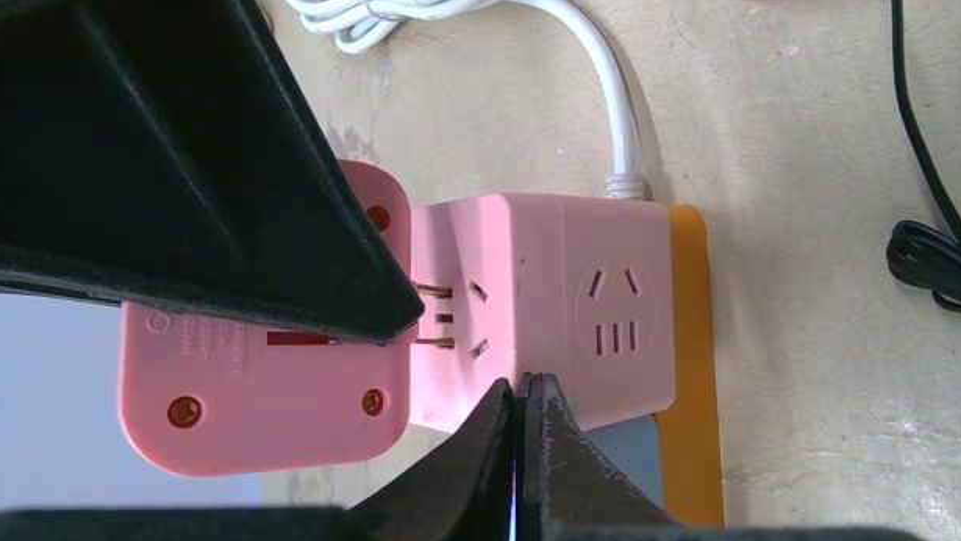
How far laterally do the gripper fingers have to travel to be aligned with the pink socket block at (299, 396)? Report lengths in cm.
left by 4.6 centimetres
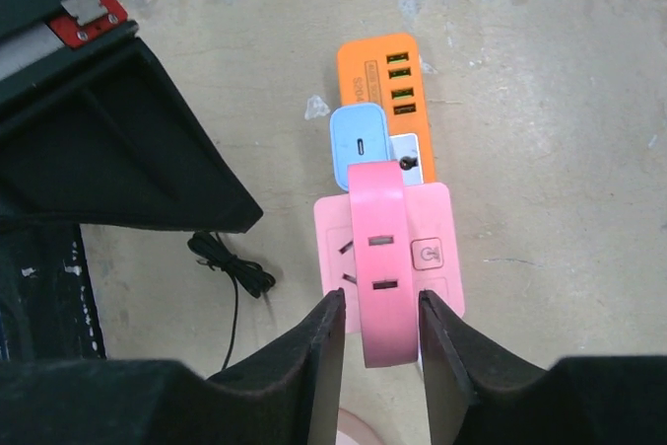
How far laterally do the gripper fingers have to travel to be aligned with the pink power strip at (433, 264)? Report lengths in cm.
right by 1.8 centimetres
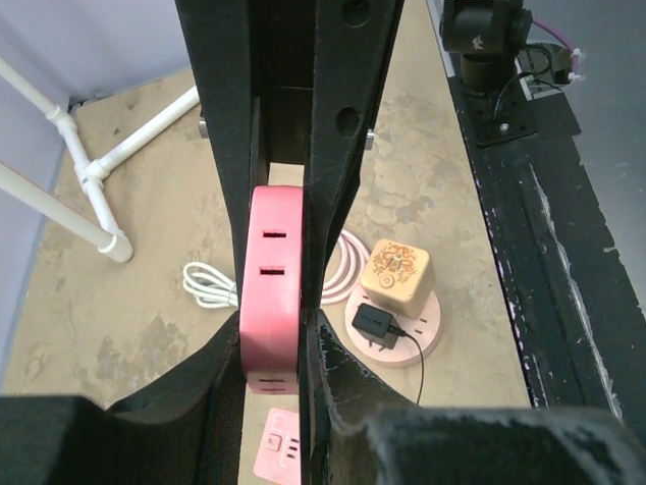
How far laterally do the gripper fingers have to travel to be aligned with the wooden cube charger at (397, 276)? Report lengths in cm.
right by 9.7 centimetres
